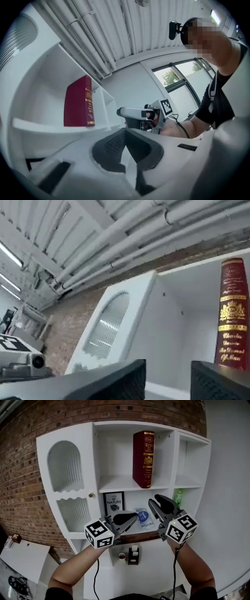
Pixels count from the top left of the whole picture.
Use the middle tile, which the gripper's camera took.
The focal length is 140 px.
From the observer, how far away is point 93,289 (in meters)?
2.095

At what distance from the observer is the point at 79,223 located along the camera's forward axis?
1812 mm

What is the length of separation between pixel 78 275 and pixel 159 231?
144.6 centimetres

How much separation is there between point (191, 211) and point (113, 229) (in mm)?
655

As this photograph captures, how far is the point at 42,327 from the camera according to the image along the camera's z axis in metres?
3.563

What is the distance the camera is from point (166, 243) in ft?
3.501

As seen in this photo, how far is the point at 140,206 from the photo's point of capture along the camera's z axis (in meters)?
0.885

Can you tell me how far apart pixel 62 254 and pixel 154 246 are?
6.998 ft

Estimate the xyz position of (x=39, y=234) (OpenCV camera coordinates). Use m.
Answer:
(-1.585, -1.121, 2.437)

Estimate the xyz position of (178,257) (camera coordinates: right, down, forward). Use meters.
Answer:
(0.392, -0.328, 1.017)

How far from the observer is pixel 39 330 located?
142.72 inches

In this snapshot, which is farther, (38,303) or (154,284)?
(38,303)

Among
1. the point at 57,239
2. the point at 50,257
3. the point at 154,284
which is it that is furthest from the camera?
the point at 50,257

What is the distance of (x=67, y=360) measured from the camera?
141.7 cm

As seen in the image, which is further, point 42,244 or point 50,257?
point 50,257

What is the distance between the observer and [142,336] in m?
0.389

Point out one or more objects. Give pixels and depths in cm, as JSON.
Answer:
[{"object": "book", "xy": [233, 312], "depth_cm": 19.1}]

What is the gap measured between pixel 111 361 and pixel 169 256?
100.7 centimetres
